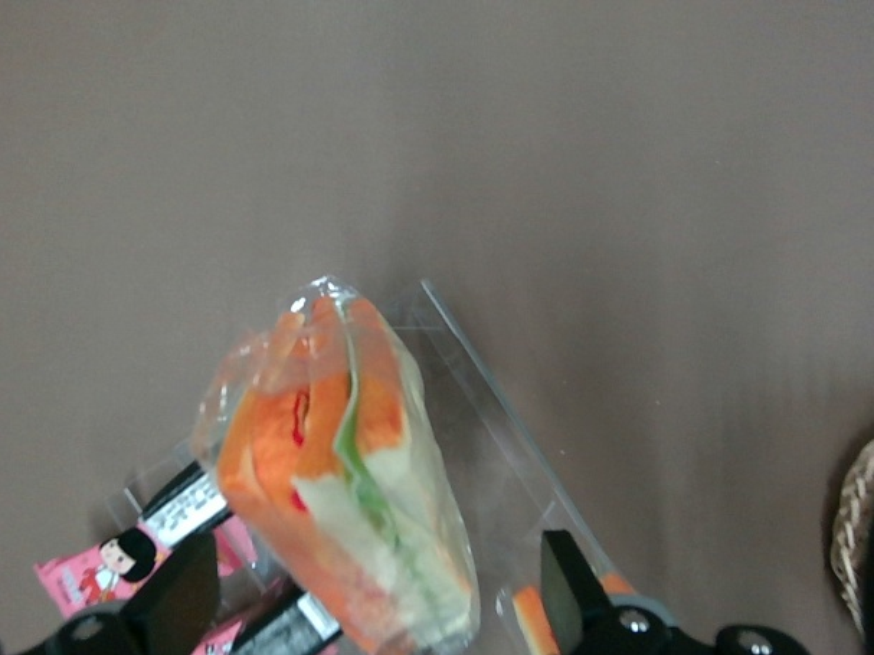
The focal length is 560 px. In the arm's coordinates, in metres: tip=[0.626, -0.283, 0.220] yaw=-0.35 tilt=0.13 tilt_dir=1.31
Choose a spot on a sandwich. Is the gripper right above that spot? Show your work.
Sandwich: pixel (343, 475)
Going straight down, the gripper lands at: (384, 536)
Offset right in the picture ≈ -0.008 m
Offset up in the picture ≈ 0.023 m
Picture right, in the arm's axes = (cos(yaw), sin(yaw)) = (cos(-0.35), sin(-0.35)) = (0.939, -0.343)
Picture up, in the arm's axes = (-sin(yaw), cos(yaw)) = (0.343, 0.939)
Move = offset right · picture right + offset up · picture up = -0.008 · (0.939, -0.343) + 0.023 · (0.343, 0.939) = (0.000, 0.024) m
New position = tip + move = (0.626, -0.283) + (0.000, 0.024) = (0.626, -0.259) m
Distance to move = √(0.000² + 0.024²) = 0.024 m
Lined up (within 0.02 m)? 0.024 ≥ 0.02, so no
